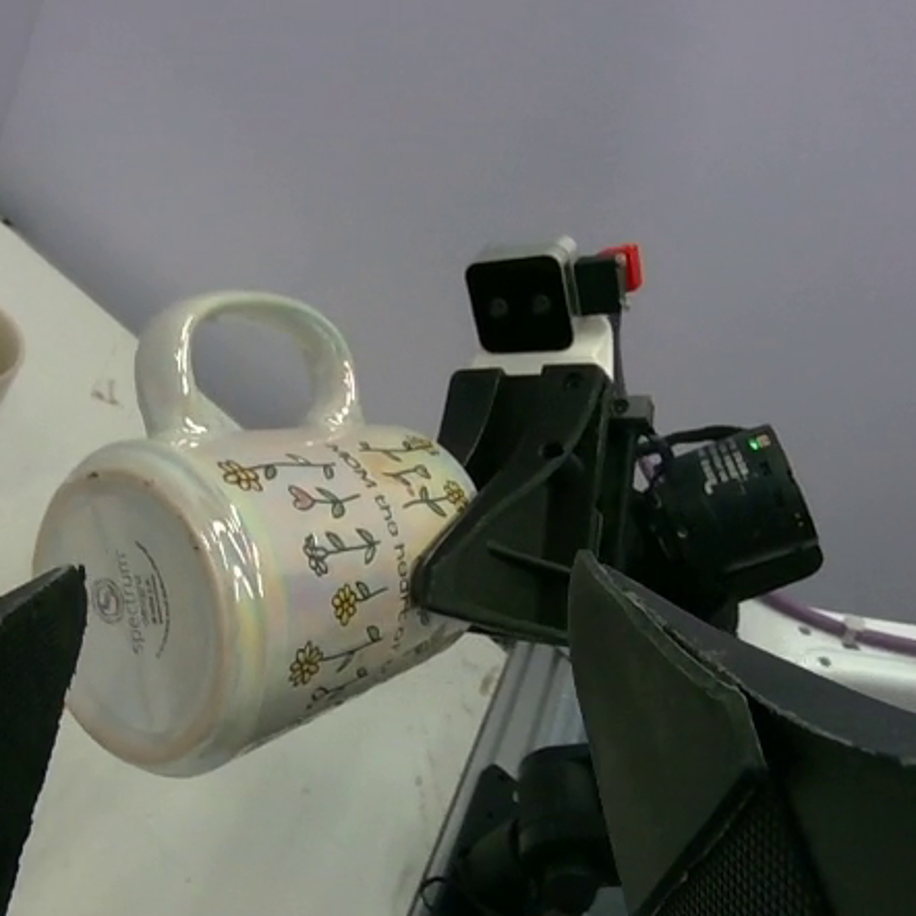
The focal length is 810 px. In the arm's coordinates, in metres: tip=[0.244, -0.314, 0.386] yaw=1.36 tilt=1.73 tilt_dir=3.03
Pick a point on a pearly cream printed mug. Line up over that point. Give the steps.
Pearly cream printed mug: at (247, 556)
Going straight down, the gripper lands: below the image
Gap right in the image ≈ -0.009 m
Gap up in the image ≈ 0.035 m
Image right, in the arm's axes = (cos(yaw), sin(yaw)) = (cos(1.36), sin(1.36)) = (0.209, 0.978)
Image up, in the arm's axes = (-sin(yaw), cos(yaw)) = (-0.978, 0.209)
Move = gap right × image right + gap up × image up = -0.009 × (0.209, 0.978) + 0.035 × (-0.978, 0.209) = (-0.036, -0.001) m
Target = tip + move = (0.244, -0.314) + (-0.036, -0.001) = (0.208, -0.315) m
Distance to move = √((-0.036)² + (-0.001)²) = 0.036 m
Lined up already (within 0.02 m)? 0.036 ≥ 0.02, so no
